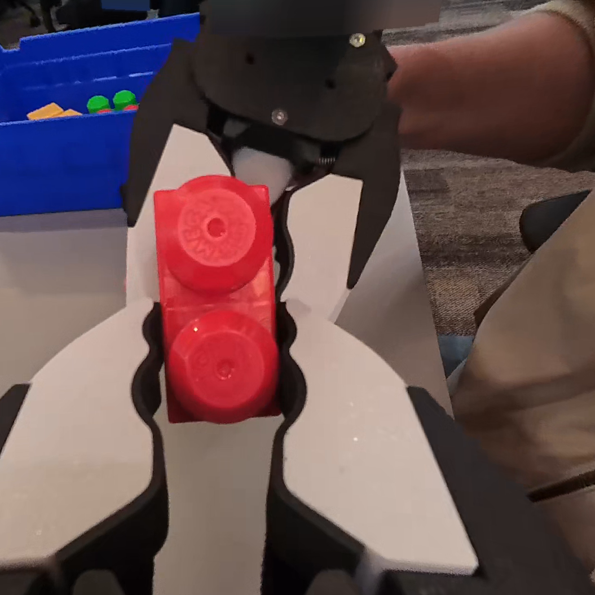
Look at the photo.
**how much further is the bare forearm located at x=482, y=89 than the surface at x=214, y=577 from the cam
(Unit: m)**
0.096 meters

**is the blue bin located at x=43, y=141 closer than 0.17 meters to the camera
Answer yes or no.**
No

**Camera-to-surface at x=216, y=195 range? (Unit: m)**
0.102 meters

